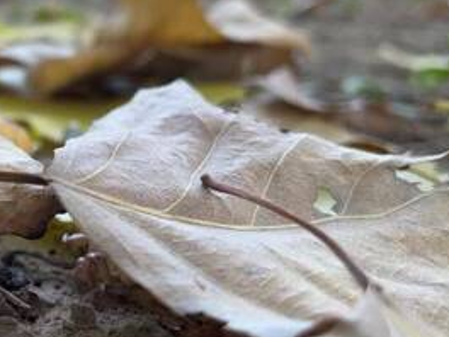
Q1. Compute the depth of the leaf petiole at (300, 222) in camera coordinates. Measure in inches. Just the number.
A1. 10.2

